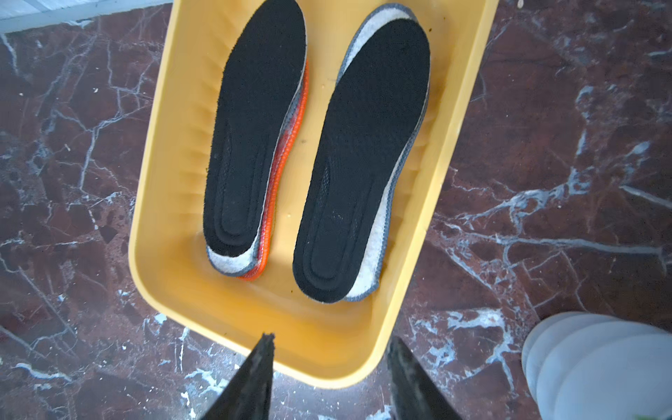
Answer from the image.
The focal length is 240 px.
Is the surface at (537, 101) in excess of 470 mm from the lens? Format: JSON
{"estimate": false}

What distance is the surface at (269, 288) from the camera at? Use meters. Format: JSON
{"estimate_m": 0.273}

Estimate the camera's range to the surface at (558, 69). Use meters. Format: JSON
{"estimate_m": 0.212}

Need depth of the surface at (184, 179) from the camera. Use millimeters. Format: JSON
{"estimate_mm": 255}

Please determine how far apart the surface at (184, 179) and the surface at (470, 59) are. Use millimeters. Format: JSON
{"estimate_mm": 276}

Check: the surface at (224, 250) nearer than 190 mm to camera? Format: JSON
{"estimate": false}

